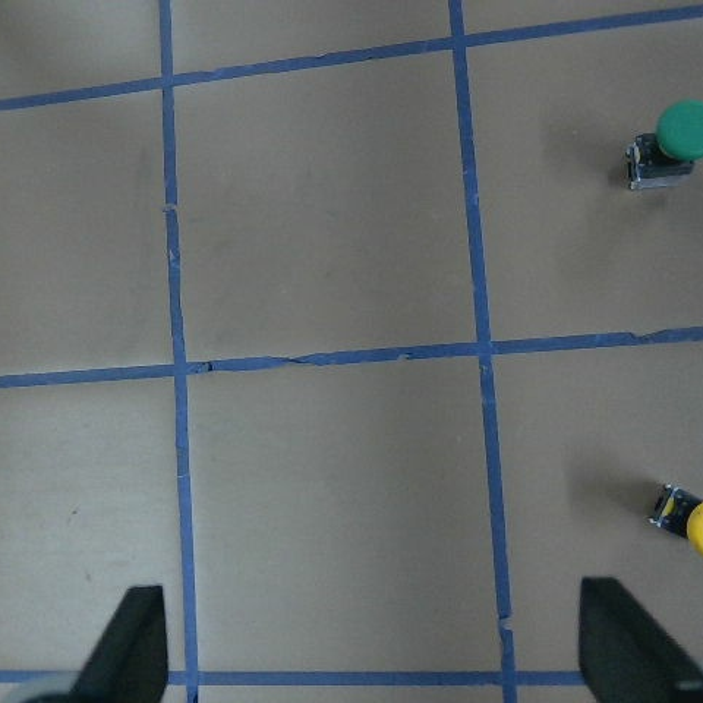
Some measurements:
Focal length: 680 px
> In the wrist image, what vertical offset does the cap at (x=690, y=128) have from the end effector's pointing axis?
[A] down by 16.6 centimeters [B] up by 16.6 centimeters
B
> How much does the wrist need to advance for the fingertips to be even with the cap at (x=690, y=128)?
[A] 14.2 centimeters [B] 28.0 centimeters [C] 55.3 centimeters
B
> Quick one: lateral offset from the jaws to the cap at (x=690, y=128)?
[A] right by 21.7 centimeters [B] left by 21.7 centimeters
A
